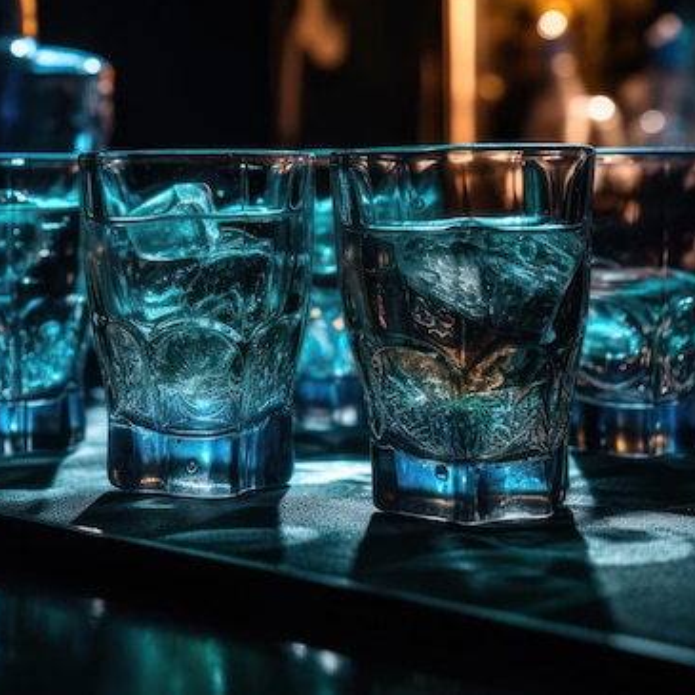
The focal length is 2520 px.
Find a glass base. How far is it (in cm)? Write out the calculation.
Location: (469, 486)
Edge pixels: (374, 484), (566, 490)
Size in pixels = sqrt((566 - 374)**2 + (490 - 484)**2) = 192 px
Physical size ~ 4.9 cm
Depth = focal length * physical size / size in pixels = 2520 * 4.9 / 192 = 64.3 cm
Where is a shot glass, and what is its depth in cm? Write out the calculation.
Location: (465, 318)
Edge pixels: (461, 147), (473, 520)
Size in pixels = sqrt((473 - 461)**2 + (520 - 147)**2) = 373 px
Physical size ~ 9.5 cm
Depth = focal length * physical size / size in pixels = 2520 * 9.5 / 373 = 64.2 cm
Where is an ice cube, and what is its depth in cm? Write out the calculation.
Location: (176, 223)
Edge pixels: (134, 246), (214, 202)
Size in pixels = sqrt((214 - 134)**2 + (246 - 202)**2) = 91 px
Physical size ~ 2.4 cm
Depth = focal length * physical size / size in pixels = 2520 * 2.4 / 91 = 66.5 cm
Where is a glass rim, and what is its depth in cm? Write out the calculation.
Location: (461, 149)
Edge pixels: (330, 151), (595, 147)
Size in pixels = sqrt((595 - 330)**2 + (151 - 147)**2) = 265 px
Physical size ~ 6.7 cm
Depth = focal length * physical size / size in pixels = 2520 * 6.7 / 265 = 63.7 cm
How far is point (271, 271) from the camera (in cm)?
67.7
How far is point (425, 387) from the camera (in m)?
0.644
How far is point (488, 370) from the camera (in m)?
0.639
